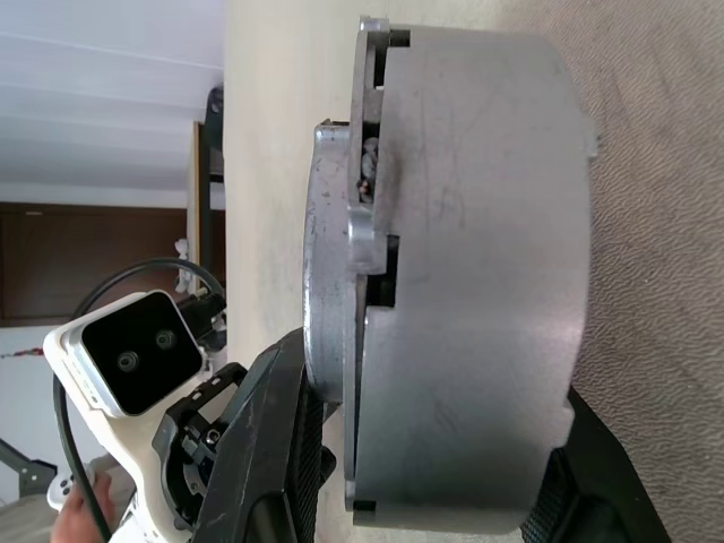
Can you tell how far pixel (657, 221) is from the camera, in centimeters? 8.2 centimeters
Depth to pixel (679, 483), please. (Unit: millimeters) 78 millimeters
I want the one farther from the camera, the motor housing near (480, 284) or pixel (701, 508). Pixel (701, 508)
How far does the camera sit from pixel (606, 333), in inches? 3.6 inches
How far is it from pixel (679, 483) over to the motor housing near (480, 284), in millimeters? 60 millimeters
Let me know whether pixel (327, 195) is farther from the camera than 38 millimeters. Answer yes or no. Yes
